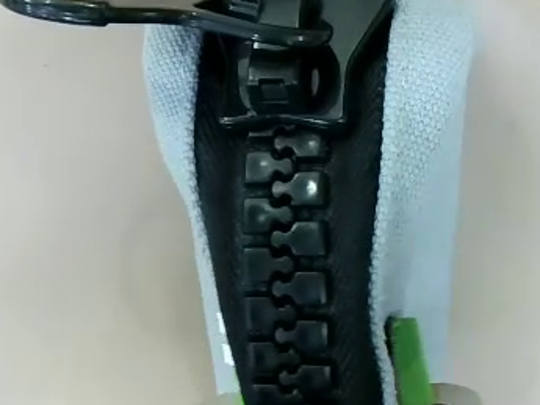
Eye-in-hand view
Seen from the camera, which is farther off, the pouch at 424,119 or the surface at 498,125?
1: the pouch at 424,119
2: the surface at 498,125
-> 2
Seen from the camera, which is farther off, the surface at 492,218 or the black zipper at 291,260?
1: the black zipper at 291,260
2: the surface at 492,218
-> 2
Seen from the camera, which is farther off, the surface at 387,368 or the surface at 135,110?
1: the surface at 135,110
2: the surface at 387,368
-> 1
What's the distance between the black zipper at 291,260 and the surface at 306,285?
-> 0.5 centimeters.
